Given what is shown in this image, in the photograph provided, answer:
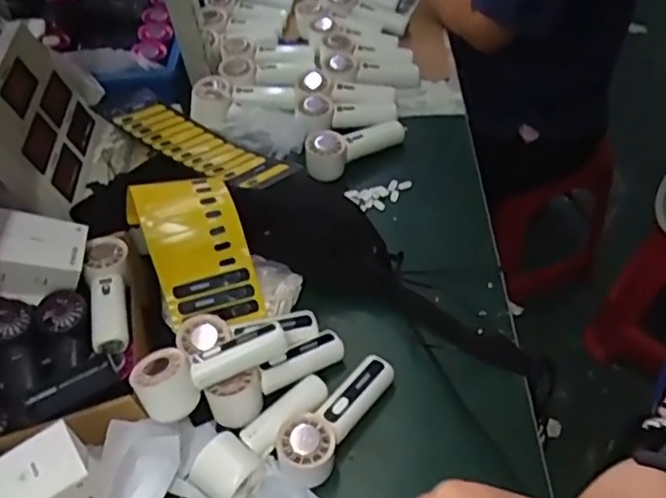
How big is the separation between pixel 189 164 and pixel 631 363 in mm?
1072

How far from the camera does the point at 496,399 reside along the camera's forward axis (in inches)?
26.86

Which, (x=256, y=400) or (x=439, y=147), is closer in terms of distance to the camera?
(x=256, y=400)

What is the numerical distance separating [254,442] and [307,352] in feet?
0.377

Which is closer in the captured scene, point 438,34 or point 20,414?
point 20,414

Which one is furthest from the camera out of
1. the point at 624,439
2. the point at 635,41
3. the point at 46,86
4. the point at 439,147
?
the point at 635,41

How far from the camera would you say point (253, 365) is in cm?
65.7

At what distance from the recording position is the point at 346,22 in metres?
1.085

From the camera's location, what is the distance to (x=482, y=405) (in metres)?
0.679

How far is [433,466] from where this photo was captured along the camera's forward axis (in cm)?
66.8

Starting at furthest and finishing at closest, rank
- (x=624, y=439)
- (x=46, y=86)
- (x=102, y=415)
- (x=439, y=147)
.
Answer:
1. (x=624, y=439)
2. (x=439, y=147)
3. (x=46, y=86)
4. (x=102, y=415)

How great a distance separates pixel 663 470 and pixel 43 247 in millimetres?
643

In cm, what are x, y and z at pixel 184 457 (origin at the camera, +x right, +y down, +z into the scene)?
(-15.5, 21.7, 66.2)

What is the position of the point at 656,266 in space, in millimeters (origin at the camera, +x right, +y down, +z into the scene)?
(614, 33, 1188)

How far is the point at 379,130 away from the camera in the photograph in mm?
927

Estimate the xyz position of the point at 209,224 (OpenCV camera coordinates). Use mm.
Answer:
(-144, -29, 730)

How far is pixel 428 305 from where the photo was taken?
0.751 m

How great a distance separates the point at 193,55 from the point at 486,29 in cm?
50.5

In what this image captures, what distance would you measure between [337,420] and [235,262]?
21.8 cm

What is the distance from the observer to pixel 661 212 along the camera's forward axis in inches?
45.83

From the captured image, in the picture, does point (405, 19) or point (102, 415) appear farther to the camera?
point (405, 19)

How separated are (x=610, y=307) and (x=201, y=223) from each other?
932mm

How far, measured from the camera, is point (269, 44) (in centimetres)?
106.1
